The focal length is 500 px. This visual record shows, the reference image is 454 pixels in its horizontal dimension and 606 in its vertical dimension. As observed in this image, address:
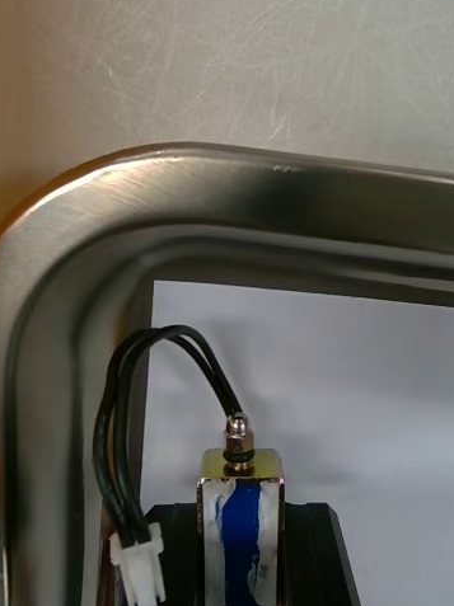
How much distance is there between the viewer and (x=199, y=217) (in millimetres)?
72

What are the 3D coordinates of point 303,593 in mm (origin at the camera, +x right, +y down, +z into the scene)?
(12, 46, 79)

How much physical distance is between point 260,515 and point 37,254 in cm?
6.1

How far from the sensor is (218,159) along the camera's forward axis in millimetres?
69

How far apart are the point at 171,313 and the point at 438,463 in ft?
0.230

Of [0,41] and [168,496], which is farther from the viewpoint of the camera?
[168,496]

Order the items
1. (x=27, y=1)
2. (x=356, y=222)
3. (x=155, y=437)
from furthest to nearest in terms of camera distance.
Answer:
(x=155, y=437) → (x=27, y=1) → (x=356, y=222)

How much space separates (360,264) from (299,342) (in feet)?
0.076

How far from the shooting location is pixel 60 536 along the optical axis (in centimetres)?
10.0

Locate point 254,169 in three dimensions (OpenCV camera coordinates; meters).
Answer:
(0.004, -0.019, 0.069)

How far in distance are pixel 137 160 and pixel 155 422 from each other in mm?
63

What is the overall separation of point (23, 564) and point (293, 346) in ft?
0.212

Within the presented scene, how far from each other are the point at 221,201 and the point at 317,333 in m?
0.046

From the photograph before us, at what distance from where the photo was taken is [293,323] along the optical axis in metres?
0.106

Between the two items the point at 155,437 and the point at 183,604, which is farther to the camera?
the point at 155,437

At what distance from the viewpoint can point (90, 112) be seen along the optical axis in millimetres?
96

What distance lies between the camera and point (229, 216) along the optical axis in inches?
2.81

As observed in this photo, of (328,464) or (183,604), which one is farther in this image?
(328,464)

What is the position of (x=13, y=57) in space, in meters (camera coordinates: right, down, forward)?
(-0.041, -0.047, 0.094)

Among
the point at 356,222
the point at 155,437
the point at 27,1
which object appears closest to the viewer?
the point at 356,222

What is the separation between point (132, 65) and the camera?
0.094 meters

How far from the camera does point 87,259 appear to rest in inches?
3.06

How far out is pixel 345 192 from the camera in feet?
0.229
